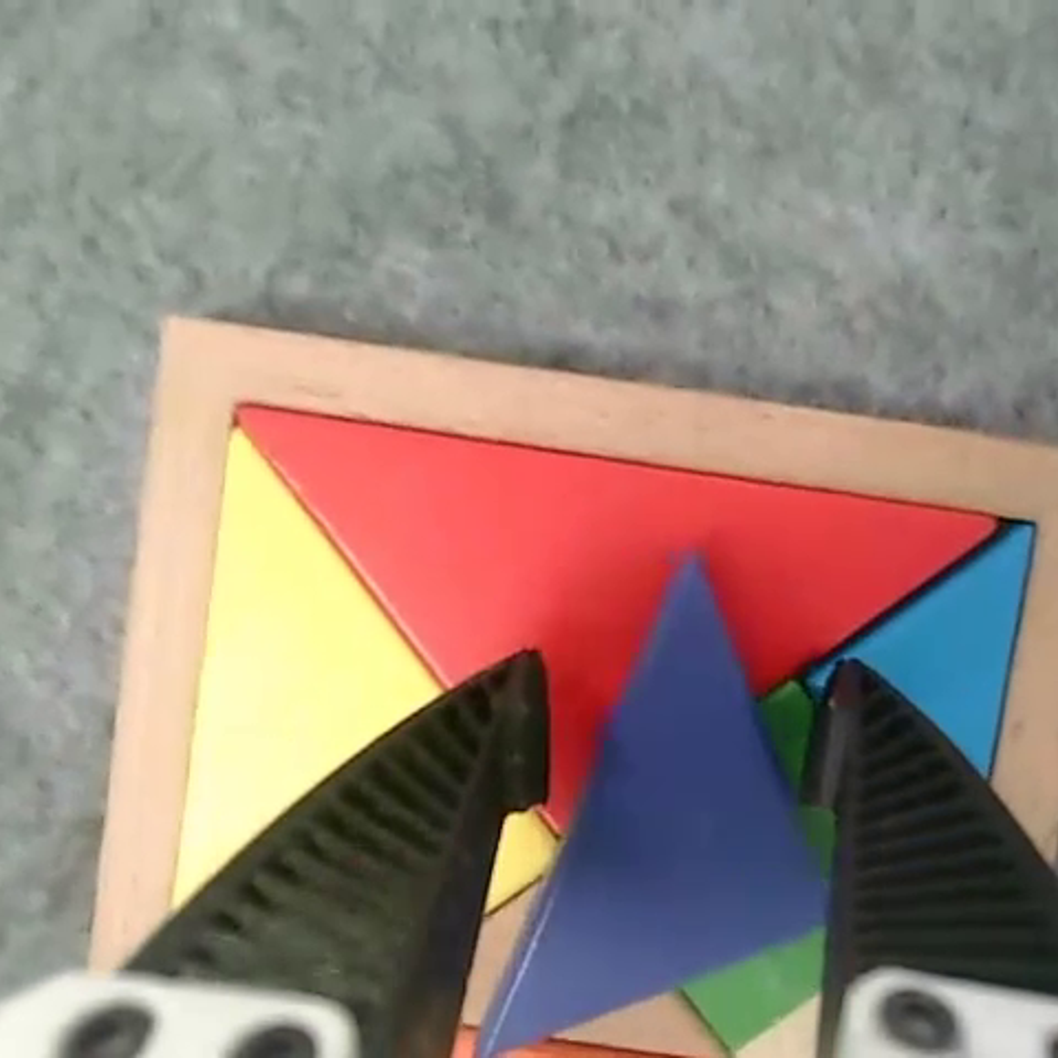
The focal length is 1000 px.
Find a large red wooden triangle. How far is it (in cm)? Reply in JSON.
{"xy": [499, 549], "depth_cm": 13.2}
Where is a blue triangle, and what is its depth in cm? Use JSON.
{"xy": [684, 832], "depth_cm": 12.9}
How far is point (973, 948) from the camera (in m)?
0.082
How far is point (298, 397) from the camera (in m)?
0.131
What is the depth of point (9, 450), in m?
0.135
